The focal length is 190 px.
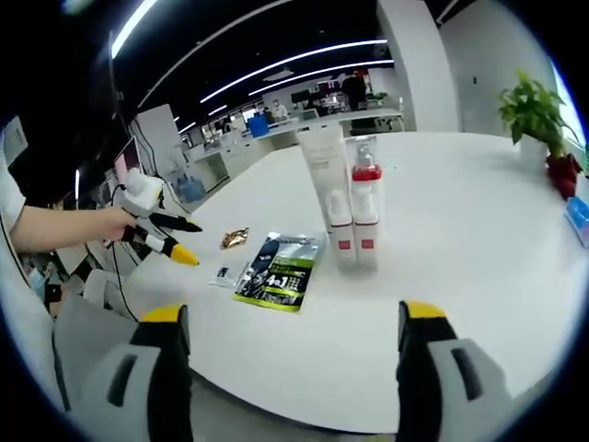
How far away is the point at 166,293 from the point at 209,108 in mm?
6095

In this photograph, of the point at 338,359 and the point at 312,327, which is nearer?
the point at 338,359

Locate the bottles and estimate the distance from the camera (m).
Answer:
[366, 234], 0.213 m

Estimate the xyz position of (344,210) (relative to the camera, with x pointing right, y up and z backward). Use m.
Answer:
(0.058, 0.011, -0.211)

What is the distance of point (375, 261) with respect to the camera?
0.766 feet

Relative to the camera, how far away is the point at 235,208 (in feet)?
1.898

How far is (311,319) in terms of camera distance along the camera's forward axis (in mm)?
211

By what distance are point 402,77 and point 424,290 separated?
286.2 cm

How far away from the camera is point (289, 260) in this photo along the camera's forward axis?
0.311m

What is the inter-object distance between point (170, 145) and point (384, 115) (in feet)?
14.316

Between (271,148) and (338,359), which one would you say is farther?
(271,148)

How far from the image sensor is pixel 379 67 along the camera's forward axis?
11.712ft

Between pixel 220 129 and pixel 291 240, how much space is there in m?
5.788

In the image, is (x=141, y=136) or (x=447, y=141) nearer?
(x=447, y=141)

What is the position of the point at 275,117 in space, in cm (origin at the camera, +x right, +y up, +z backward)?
(-47.2, 284.0, -481.0)

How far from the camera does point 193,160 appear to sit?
327.7 cm

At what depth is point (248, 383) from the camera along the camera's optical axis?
6.00 inches

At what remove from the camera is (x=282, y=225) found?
414 millimetres
